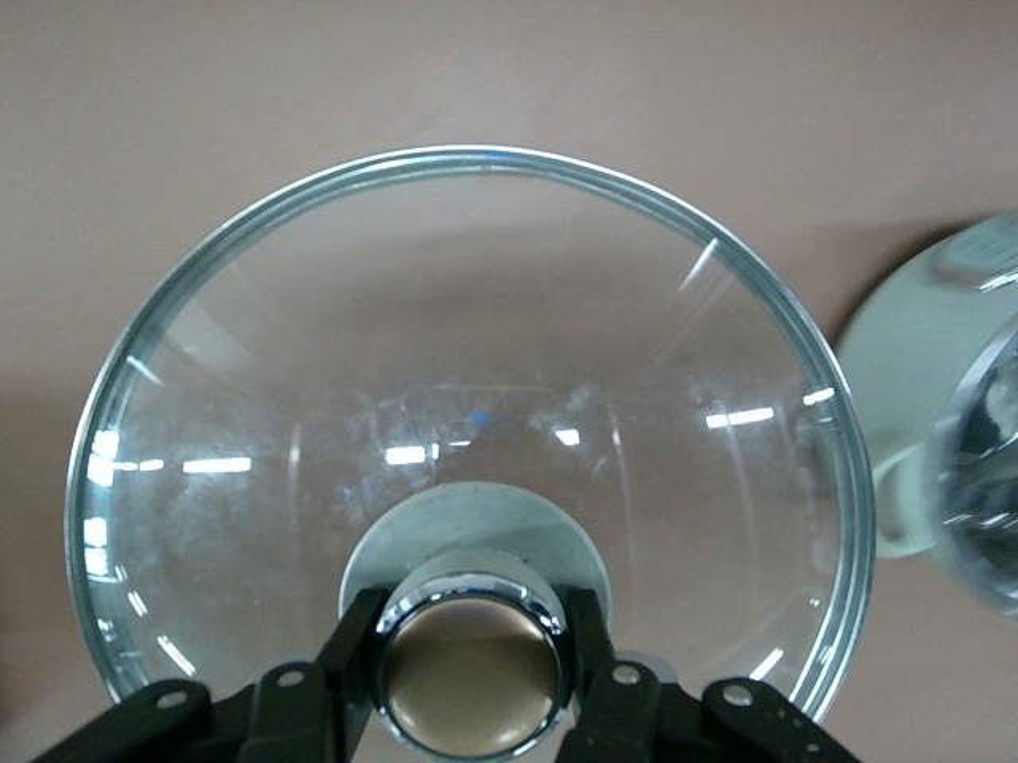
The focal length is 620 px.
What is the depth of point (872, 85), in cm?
39.8
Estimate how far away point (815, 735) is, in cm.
9.6
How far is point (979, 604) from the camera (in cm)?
52.7
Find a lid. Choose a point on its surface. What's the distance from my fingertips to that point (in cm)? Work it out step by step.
Where the fingertips would meet: at (475, 621), depth ≈ 16.4 cm
Lid: at (239, 488), depth ≈ 22.9 cm
Forward = object depth - fingertip depth = 22.9 - 16.4 = 6.5 cm
Right of the fingertips ≈ -9.2 cm
Down from the fingertips ≈ -2.5 cm
Total distance = √(forward² + right² + down²) = √(6.5² + (-9.2)² + (-2.5)²) = 11.5 cm
